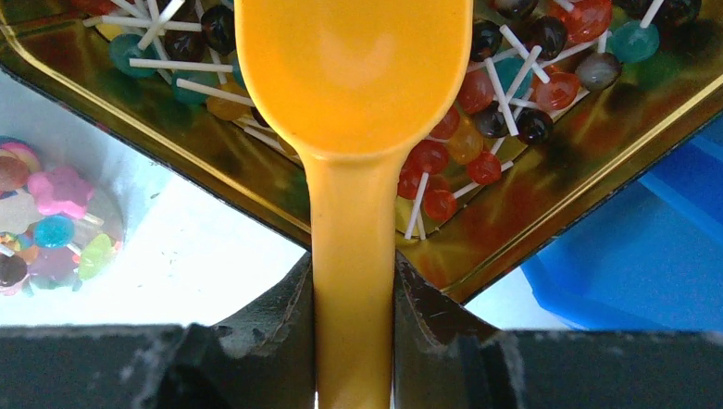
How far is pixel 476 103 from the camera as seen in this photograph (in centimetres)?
14.8

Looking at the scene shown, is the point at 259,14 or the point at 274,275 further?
the point at 274,275

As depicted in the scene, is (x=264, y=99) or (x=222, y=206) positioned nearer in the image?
(x=264, y=99)

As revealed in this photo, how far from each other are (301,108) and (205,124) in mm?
59

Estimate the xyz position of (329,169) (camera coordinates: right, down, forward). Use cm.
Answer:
(-0.8, -0.8, 9.8)

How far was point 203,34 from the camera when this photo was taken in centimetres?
13.7

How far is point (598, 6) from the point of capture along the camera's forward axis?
131 millimetres

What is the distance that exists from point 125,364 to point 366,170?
7.2 centimetres

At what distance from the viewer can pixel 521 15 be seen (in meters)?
0.134

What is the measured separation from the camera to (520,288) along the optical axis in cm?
22.5

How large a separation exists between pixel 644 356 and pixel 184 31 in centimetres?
15.0

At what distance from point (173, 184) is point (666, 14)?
0.199m

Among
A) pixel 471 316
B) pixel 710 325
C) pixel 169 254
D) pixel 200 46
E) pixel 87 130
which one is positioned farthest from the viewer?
pixel 169 254

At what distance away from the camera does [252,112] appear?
0.493 ft

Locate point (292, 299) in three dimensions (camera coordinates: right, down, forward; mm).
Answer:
(-17, 23, 96)

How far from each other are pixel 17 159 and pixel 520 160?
0.203 m

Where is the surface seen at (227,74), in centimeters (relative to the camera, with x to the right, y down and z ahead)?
(-4.9, -4.7, 14.3)

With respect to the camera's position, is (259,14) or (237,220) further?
(237,220)

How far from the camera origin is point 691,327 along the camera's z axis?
11.1cm

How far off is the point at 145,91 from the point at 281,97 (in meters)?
0.063

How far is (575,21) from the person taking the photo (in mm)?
134

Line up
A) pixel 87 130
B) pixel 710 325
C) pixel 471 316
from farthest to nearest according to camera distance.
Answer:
1. pixel 87 130
2. pixel 710 325
3. pixel 471 316

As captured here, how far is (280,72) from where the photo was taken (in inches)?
3.90
